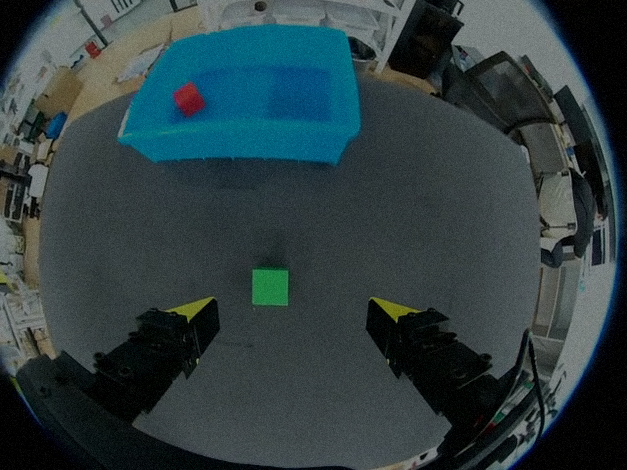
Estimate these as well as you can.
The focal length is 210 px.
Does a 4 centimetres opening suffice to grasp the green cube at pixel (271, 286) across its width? Yes
